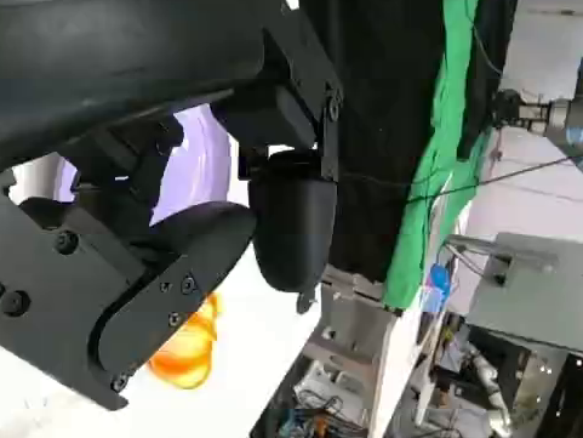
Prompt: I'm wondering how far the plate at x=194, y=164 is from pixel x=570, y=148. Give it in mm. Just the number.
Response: 1153

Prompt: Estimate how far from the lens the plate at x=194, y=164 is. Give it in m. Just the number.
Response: 0.446

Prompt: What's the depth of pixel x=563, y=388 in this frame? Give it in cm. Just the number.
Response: 328.1

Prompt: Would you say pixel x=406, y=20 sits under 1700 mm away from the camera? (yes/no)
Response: Yes

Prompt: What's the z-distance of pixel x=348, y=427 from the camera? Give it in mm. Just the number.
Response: 2433

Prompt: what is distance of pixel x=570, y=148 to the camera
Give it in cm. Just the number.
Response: 125.2

